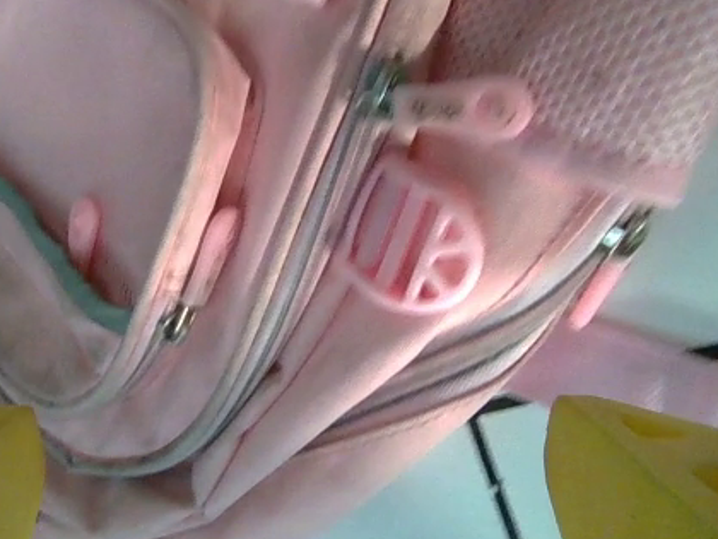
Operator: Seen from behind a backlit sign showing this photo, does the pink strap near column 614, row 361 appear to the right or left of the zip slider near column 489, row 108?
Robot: left
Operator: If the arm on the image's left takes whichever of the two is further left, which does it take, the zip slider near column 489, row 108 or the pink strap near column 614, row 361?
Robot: the zip slider
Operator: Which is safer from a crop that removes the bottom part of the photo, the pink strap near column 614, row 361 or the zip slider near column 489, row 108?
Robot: the zip slider
